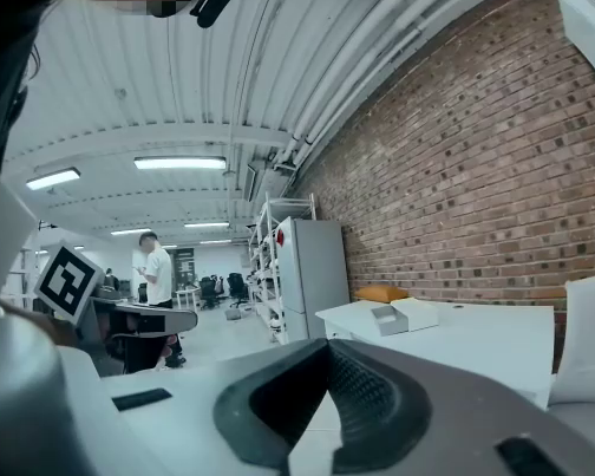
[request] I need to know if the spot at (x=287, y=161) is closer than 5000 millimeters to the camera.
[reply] Yes.
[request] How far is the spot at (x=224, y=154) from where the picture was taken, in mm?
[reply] Measured from the camera, the spot at (x=224, y=154) is 2599 millimeters away.
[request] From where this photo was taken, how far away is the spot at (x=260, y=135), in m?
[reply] Looking through the camera, the spot at (x=260, y=135) is about 2.153 meters away.
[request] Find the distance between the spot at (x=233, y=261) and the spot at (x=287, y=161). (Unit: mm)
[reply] Straight-line distance, the spot at (x=233, y=261) to the spot at (x=287, y=161): 3298 millimeters.
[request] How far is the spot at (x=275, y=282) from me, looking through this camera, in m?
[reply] The spot at (x=275, y=282) has a depth from the camera of 1.914 meters.
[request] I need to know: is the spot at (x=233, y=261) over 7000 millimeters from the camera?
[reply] No.
